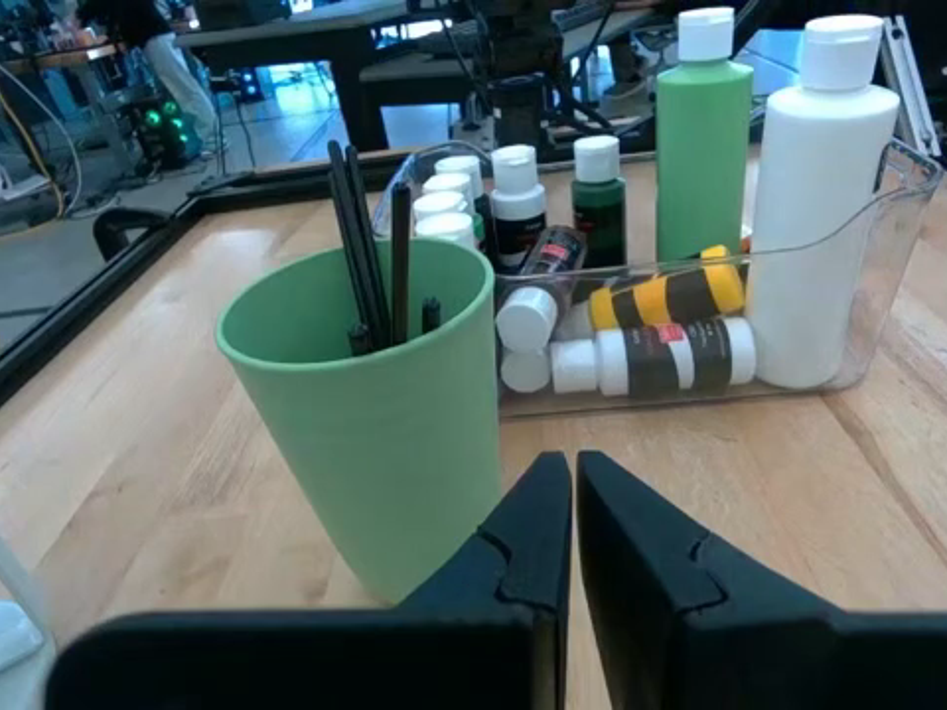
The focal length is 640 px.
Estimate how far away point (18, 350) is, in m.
0.45
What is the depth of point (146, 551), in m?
0.29
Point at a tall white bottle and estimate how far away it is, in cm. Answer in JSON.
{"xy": [827, 188], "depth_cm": 26.5}
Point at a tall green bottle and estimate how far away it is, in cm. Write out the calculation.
Pixel: (703, 123)
Opposite edges: (655, 135), (748, 135)
Apparent span = 748 - 655 = 93 px
Actual span ≈ 5.1 cm
Depth = focal length * actual span / apparent span = 640 * 5.1 / 93 = 35.1 cm
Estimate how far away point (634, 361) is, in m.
0.32
